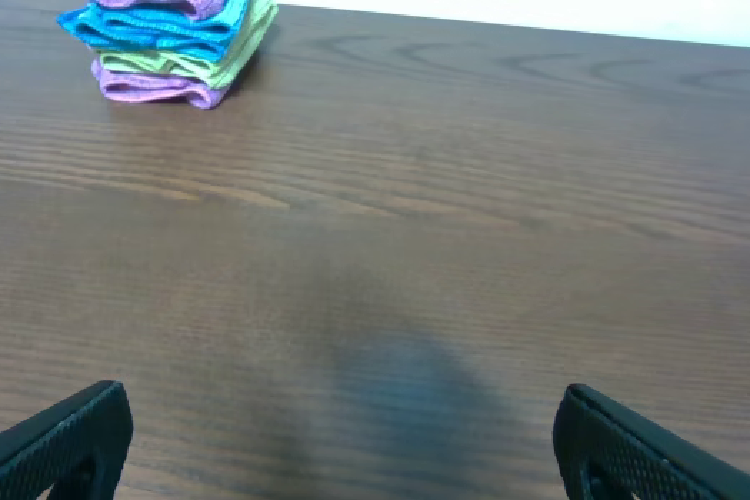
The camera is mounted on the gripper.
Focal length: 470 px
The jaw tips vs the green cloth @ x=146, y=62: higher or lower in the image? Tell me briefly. In the image, the jaw tips appear lower than the green cloth @ x=146, y=62.
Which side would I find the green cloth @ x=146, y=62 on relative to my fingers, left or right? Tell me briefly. Left, judging by the image.
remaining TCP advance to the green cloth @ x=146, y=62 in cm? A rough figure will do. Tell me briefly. Roughly 31 cm ahead of the tips.
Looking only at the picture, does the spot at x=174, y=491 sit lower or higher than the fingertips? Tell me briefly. The spot at x=174, y=491 is lower in the picture.
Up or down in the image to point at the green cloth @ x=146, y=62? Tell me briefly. Up, toward the green cloth @ x=146, y=62.
